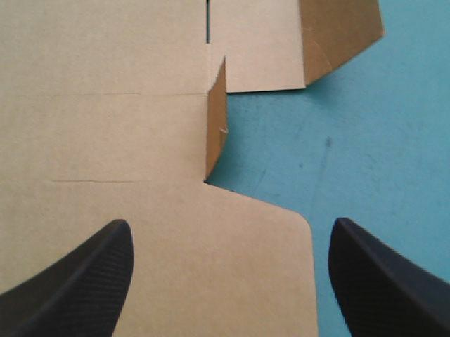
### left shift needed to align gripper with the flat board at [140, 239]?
yes

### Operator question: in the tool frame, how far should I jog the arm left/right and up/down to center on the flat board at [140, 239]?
You'd move 82 mm left and 123 mm down.

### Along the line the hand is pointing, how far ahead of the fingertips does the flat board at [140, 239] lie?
The flat board at [140, 239] is 180 mm ahead.

